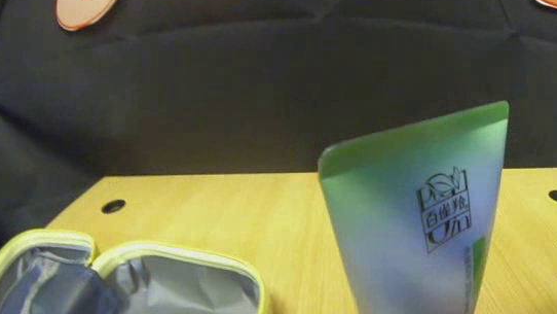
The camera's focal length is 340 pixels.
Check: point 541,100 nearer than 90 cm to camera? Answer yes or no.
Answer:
yes
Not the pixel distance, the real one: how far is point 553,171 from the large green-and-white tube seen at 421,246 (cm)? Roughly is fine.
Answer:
~68 cm
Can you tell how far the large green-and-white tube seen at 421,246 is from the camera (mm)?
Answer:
~70 mm
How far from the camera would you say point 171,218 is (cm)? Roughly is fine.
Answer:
~56 cm
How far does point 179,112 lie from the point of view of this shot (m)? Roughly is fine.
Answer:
~0.63 m
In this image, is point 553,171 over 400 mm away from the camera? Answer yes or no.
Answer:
yes
